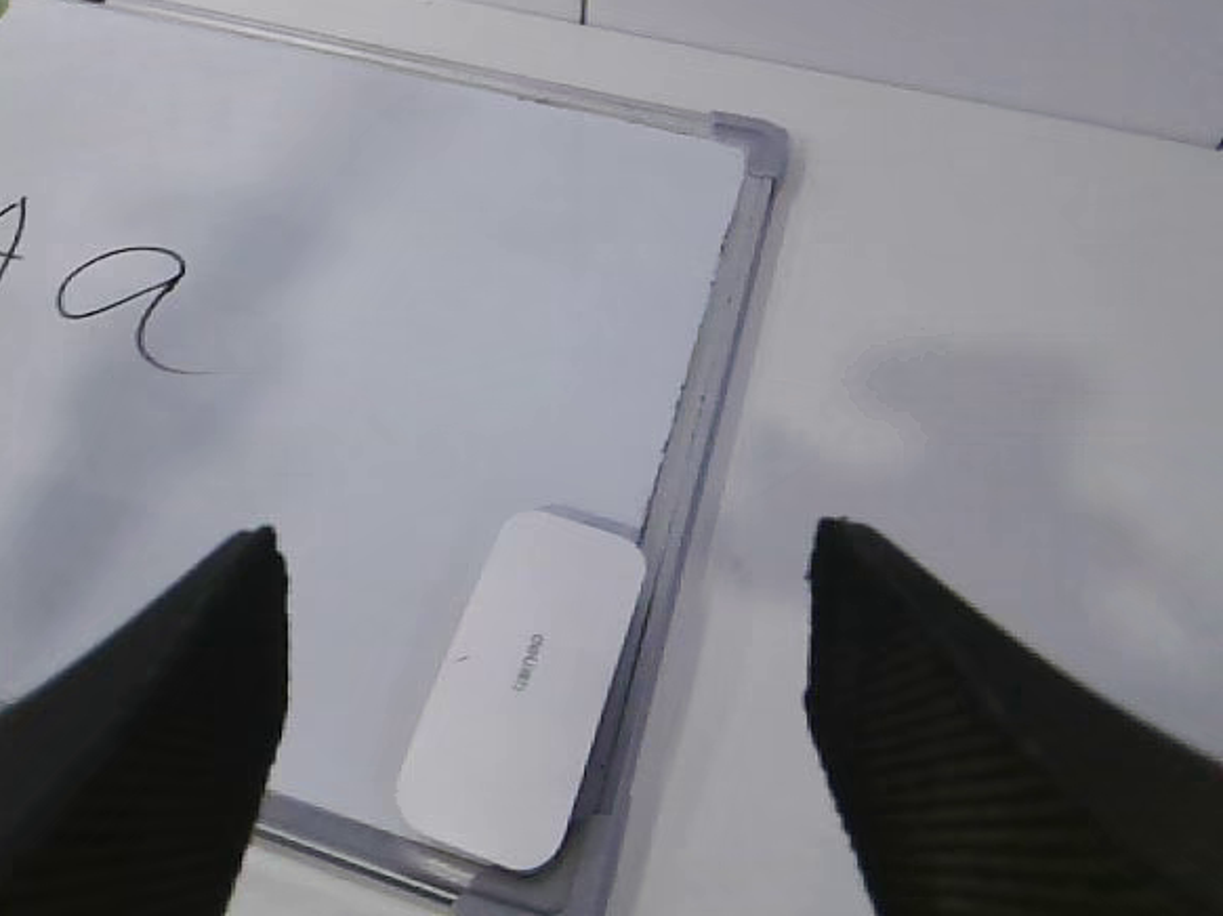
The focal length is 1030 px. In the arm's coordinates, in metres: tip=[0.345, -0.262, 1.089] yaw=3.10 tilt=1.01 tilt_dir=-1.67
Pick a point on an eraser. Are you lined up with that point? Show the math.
Eraser: pixel (524, 688)
Spot straight below the gripper: (451, 900)
Error right in the image ≈ 0.023 m
Error up in the image ≈ 0.066 m
Image right, in the arm's axes = (cos(yaw), sin(yaw)) = (cos(3.10), sin(3.10)) = (-0.999, 0.042)
Image up, in the arm's axes = (-sin(yaw), cos(yaw)) = (-0.042, -0.999)
Move = error right · image right + error up · image up = 0.023 · (-0.999, 0.042) + 0.066 · (-0.042, -0.999) = (-0.026, -0.065) m
Target = tip + move = (0.345, -0.262) + (-0.026, -0.065) = (0.319, -0.327) m
Distance to move = √((-0.026)² + (-0.065)²) = 0.070 m
Lined up (within 0.02 m)? 0.070 ≥ 0.02, so no
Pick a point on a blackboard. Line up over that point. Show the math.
Blackboard: pixel (717, 372)
Spot straight below the gripper: (451, 900)
Error right in the image ≈ 0.121 m
Error up in the image ≈ 0.231 m
Image right, in the arm's axes = (cos(yaw), sin(yaw)) = (cos(3.10), sin(3.10)) = (-0.999, 0.042)
Image up, in the arm's axes = (-sin(yaw), cos(yaw)) = (-0.042, -0.999)
Move = error right · image right + error up · image up = 0.121 · (-0.999, 0.042) + 0.231 · (-0.042, -0.999) = (-0.131, -0.226) m
Target = tip + move = (0.345, -0.262) + (-0.131, -0.226) = (0.214, -0.488) m
Distance to move = √((-0.131)² + (-0.226)²) = 0.261 m
Lined up before moving (within 0.02 m)? 0.261 ≥ 0.02, so no
